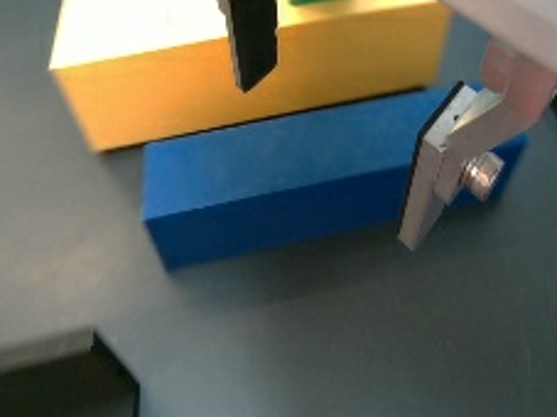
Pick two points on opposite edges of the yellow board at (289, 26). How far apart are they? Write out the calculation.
Actual size ≈ 23.0 cm
Edge pixels: (57, 26), (445, 26)
Size in the image = 445 − 57 = 388 px
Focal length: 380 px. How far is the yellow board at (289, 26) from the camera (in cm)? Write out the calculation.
Depth = focal length × actual size / size in the image = 380 × 23.0 / 388 = 22.5 cm
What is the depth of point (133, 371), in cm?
18.4
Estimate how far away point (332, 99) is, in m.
0.256
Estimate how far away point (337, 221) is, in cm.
21.2
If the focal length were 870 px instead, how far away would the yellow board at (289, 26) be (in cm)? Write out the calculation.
Depth = focal length × actual size / size in the image = 870 × 23.0 / 388 = 51.6 cm
